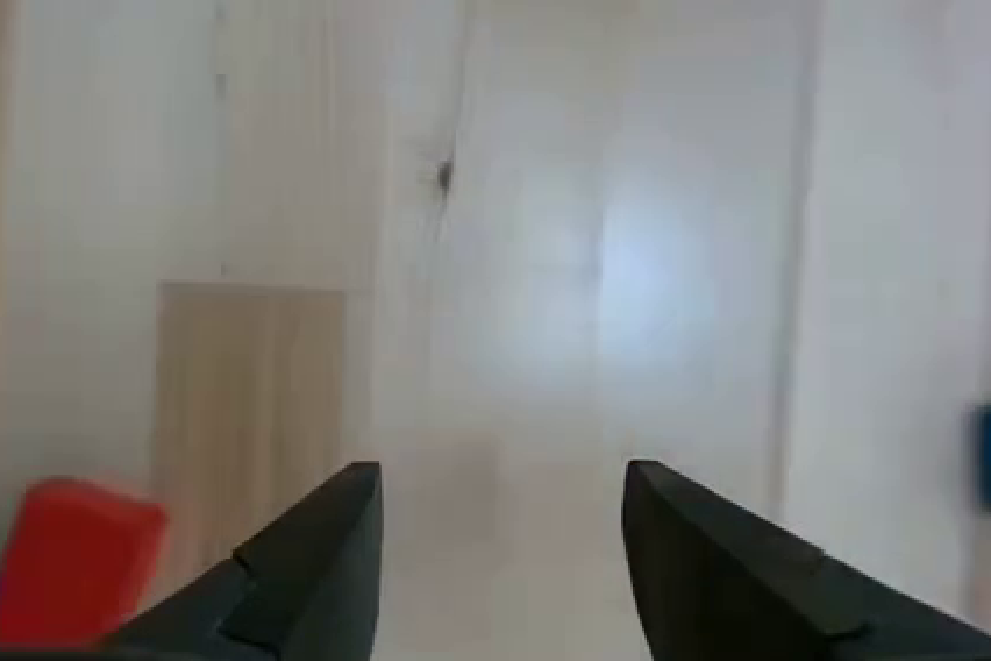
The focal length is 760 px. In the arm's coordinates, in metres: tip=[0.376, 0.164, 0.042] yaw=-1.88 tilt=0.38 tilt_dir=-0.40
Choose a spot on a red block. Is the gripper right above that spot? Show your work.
Red block: pixel (75, 555)
Spot straight below the gripper: (473, 462)
Gap right in the image ~ -0.073 m
Gap up in the image ~ -0.015 m
Image right, in the arm's axes = (cos(yaw), sin(yaw)) = (cos(-1.88), sin(-1.88)) = (-0.304, -0.953)
Image up, in the arm's axes = (-sin(yaw), cos(yaw)) = (0.953, -0.304)
Move = gap right * image right + gap up * image up = -0.073 * (-0.304, -0.953) + (-0.015) * (0.953, -0.304) = (0.008, 0.074) m
New position = tip + move = (0.376, 0.164) + (0.008, 0.074) = (0.384, 0.238) m
Distance to move = sqrt(0.008**2 + 0.074**2) = 0.074 m
Lined up (within 0.02 m)? 0.074 >= 0.02, so no
